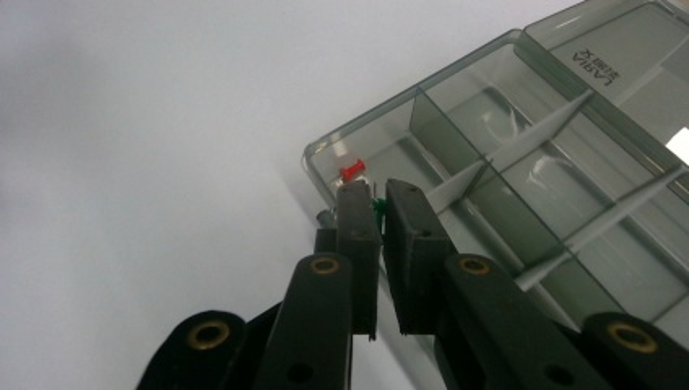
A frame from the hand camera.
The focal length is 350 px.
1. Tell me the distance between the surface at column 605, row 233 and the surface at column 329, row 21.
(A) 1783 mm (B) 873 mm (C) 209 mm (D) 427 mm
(C)
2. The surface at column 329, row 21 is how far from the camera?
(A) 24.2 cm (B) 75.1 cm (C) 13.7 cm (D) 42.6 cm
(A)
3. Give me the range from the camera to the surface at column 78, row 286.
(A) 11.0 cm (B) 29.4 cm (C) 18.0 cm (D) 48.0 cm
(C)
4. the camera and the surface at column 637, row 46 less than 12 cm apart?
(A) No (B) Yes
(A)
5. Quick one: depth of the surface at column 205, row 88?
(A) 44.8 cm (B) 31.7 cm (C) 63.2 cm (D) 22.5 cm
(D)
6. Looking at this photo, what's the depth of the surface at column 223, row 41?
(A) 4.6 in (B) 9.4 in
(B)
